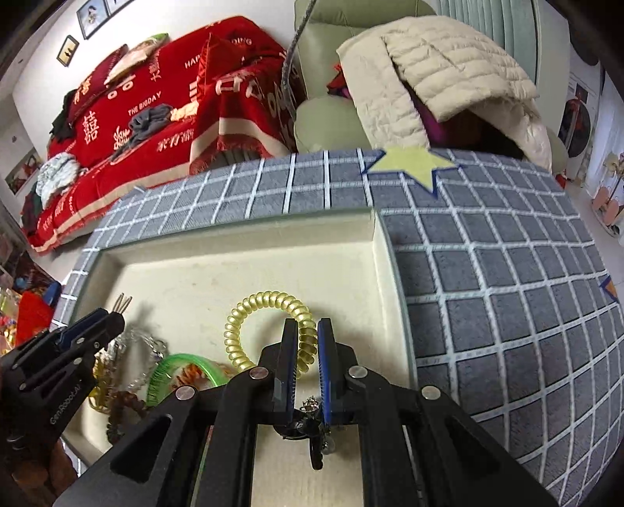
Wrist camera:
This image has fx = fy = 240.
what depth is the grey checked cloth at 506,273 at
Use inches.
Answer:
5.6 in
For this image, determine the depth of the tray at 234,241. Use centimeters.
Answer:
18.7 cm
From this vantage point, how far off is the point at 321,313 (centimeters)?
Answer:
15.4 cm
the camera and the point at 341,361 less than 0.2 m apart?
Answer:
yes
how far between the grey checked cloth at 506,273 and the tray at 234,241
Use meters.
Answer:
0.224 m
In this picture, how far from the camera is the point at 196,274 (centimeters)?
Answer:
19.1 cm
